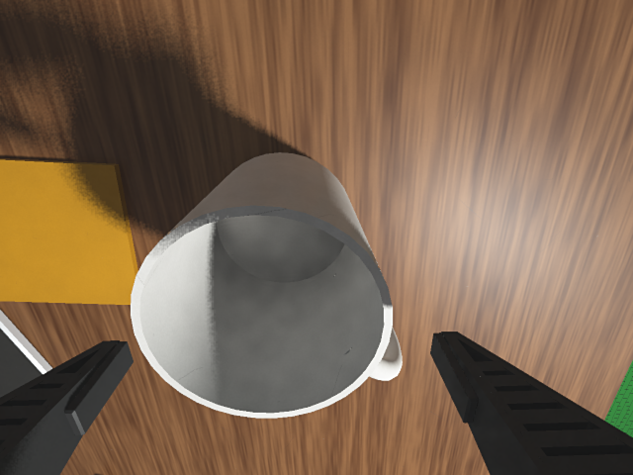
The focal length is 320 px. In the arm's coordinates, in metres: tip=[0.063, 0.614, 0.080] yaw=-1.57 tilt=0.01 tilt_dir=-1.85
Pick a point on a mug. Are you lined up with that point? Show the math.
Mug: at (267, 295)
Going straight down, the gripper lands at: (294, 218)
Gap right in the picture ~ -0.018 m
Gap up in the picture ~ -0.044 m
Picture right, in the arm's axes = (cos(yaw), sin(yaw)) = (cos(-1.57), sin(-1.57)) = (0.001, -1.000)
Picture up, in the arm's axes = (-sin(yaw), cos(yaw)) = (1.000, 0.001)
Move = gap right * picture right + gap up * picture up = -0.018 * (0.001, -1.000) + (-0.044) * (1.000, 0.001) = (-0.044, 0.018) m
Target = tip + move = (0.063, 0.614) + (-0.044, 0.018) = (0.019, 0.632) m
Distance to move = sqrt((-0.044)**2 + 0.018**2) = 0.048 m
Lined up (within 0.02 m)? 0.048 >= 0.02, so no
